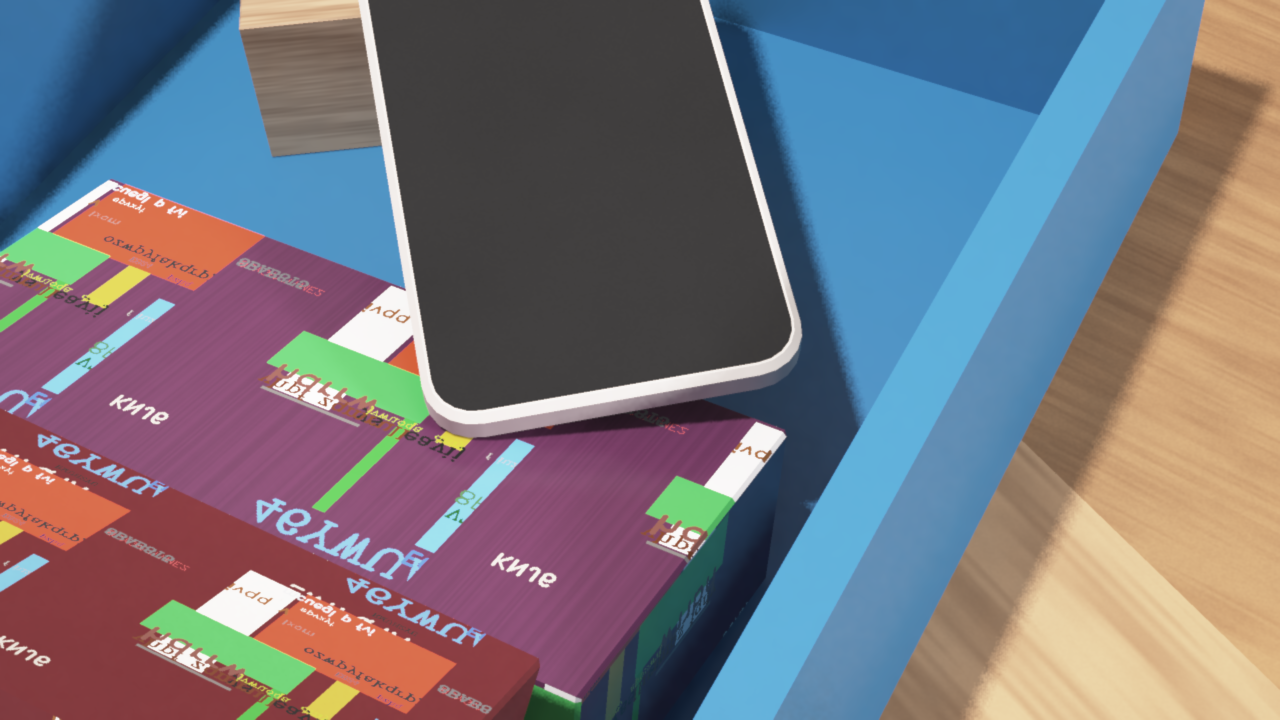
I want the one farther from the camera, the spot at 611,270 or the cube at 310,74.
cube at 310,74
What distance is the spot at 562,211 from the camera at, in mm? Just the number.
414
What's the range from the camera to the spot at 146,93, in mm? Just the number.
534
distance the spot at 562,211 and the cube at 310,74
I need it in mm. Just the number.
112
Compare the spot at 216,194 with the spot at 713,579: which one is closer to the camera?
spot at 713,579
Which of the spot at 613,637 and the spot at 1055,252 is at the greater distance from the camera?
spot at 1055,252
